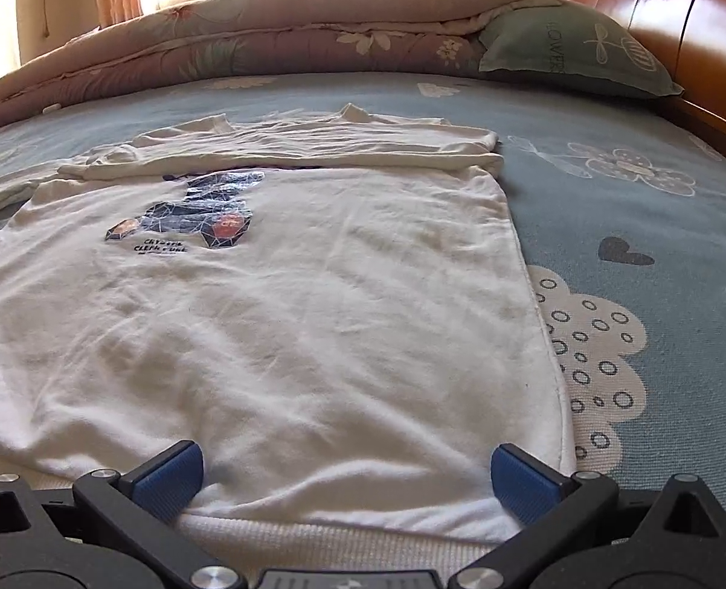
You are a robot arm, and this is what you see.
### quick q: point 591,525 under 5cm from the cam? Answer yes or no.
No

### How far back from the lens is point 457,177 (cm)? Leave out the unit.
33.6

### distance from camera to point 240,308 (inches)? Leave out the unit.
8.2

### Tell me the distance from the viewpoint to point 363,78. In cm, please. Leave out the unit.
80.1

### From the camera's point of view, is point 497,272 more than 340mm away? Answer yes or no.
No

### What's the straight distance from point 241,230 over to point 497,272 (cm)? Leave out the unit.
15.5

